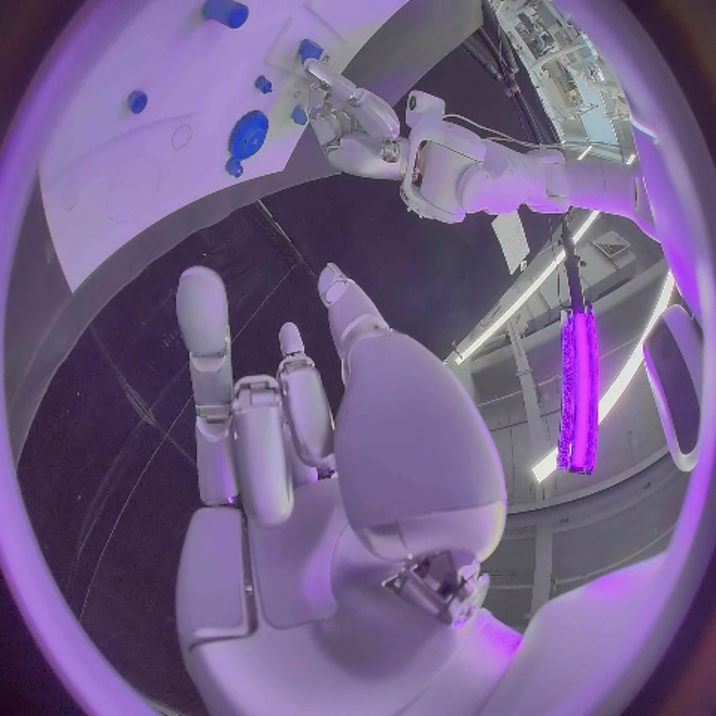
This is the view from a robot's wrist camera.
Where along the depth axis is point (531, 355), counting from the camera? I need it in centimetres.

231.9 centimetres

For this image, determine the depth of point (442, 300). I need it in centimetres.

106.4 centimetres

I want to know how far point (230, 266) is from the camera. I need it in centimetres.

72.7 centimetres

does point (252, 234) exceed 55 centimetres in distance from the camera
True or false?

true

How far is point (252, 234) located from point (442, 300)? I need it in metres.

1.030 metres

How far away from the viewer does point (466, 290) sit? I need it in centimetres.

103.2 centimetres

